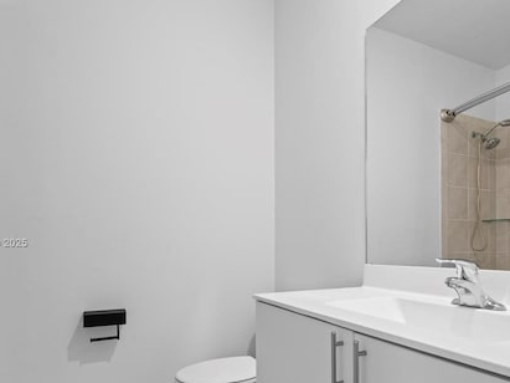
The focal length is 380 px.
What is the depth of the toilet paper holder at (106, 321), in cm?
187.0
